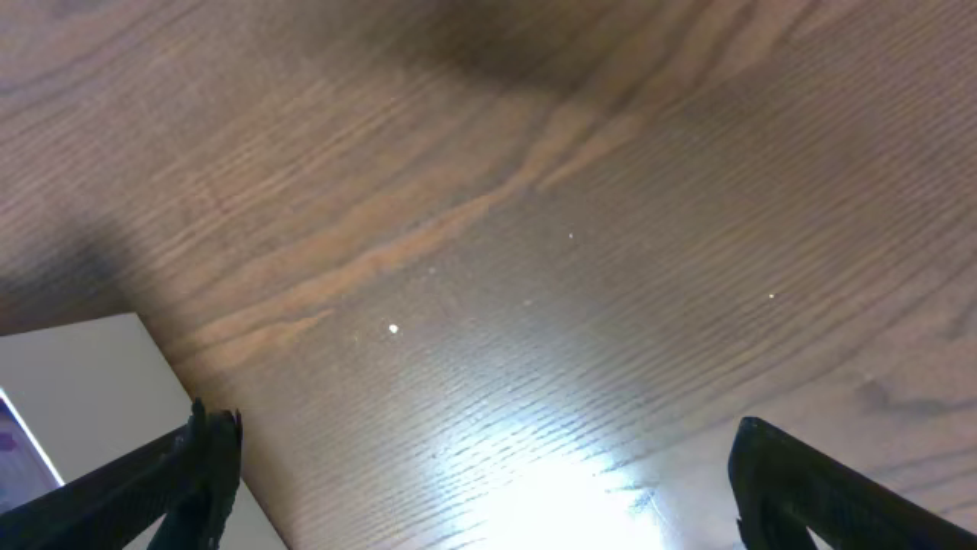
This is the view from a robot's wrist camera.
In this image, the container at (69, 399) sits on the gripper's left.
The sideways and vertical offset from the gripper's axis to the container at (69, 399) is 19.9 cm left and 8.1 cm down.
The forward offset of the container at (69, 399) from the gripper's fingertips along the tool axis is 11.5 cm.
